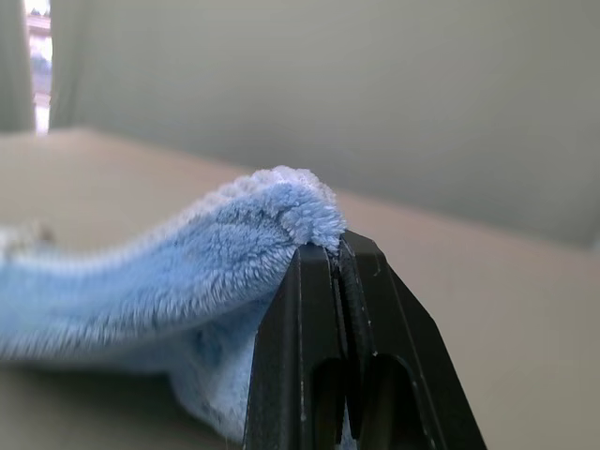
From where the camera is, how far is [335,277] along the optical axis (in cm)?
8.2

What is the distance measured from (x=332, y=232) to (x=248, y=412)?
46mm

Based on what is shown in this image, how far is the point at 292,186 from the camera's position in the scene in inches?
3.93

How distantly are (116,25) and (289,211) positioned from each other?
1.022 meters

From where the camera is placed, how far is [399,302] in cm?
6.9

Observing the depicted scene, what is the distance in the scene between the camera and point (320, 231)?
9.4 cm

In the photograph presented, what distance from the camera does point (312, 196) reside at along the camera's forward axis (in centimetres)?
9.7

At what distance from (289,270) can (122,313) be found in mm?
67

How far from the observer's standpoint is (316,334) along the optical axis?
63 mm

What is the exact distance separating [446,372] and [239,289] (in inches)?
2.33

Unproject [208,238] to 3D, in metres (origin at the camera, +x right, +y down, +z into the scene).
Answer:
(-0.025, 0.005, 0.109)

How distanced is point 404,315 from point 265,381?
0.089 ft

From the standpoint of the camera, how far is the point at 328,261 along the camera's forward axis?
0.277 ft

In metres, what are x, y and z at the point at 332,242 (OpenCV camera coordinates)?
(0.009, 0.005, 0.091)

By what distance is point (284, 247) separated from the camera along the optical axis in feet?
0.327

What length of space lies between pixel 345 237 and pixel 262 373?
3.9cm

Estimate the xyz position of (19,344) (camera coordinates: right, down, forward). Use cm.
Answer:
(-10.6, 4.8, 14.1)

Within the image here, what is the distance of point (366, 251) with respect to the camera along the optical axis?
0.080 m
